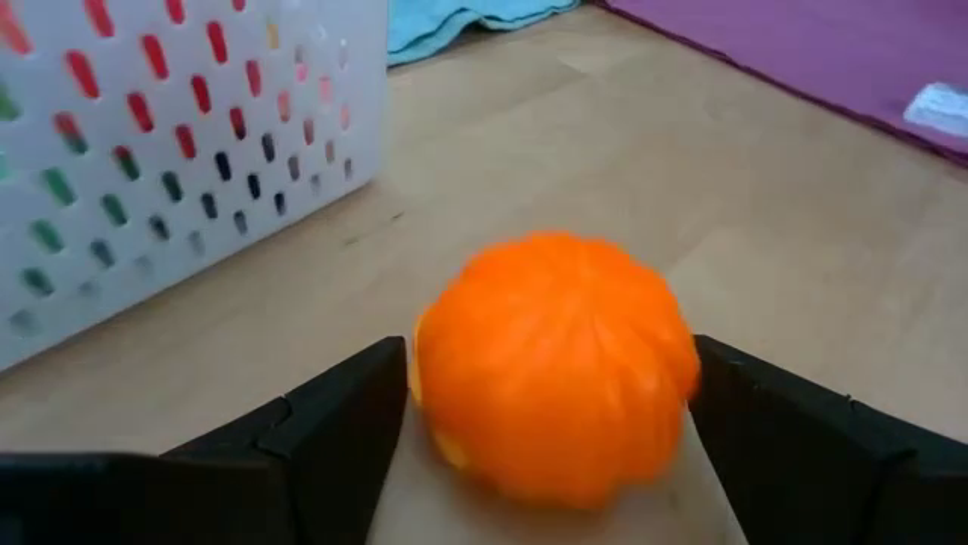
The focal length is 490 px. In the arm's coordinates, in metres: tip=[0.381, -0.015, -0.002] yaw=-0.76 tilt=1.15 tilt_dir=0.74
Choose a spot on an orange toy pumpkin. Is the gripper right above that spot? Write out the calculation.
Orange toy pumpkin: pixel (555, 368)
Going straight down, the gripper lands at: (534, 363)
Gap right in the picture ≈ -0.004 m
Gap up in the picture ≈ -0.022 m
Picture right, in the arm's axes = (cos(yaw), sin(yaw)) = (cos(-0.76), sin(-0.76)) = (0.725, -0.689)
Picture up, in the arm's axes = (-sin(yaw), cos(yaw)) = (0.689, 0.725)
Move = gap right * picture right + gap up * picture up = -0.004 * (0.725, -0.689) + (-0.022) * (0.689, 0.725) = (-0.018, -0.013) m
Goal = tip + move = (0.381, -0.015) + (-0.018, -0.013) = (0.363, -0.028) m
Length of the move = sqrt((-0.018)^2 + (-0.013)^2) = 0.022 m
Lined up (within 0.02 m)? 0.022 >= 0.02, so no
